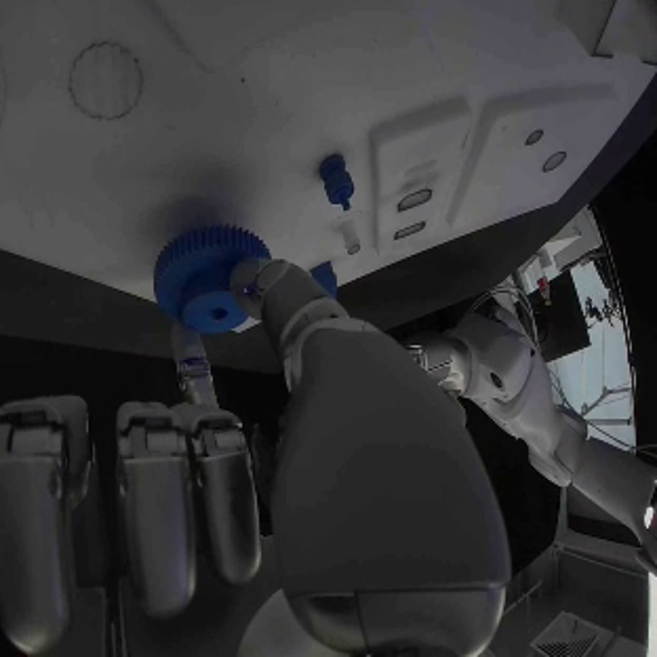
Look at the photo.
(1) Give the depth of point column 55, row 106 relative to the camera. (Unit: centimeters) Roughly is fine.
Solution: roughly 5 cm
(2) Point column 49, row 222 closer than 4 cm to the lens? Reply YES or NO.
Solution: NO
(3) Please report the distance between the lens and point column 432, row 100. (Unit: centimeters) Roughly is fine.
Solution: roughly 12 cm
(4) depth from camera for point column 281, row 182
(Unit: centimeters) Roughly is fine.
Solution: roughly 14 cm
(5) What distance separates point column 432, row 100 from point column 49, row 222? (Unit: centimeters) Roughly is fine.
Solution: roughly 18 cm
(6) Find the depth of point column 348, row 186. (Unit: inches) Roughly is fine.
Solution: roughly 5 in
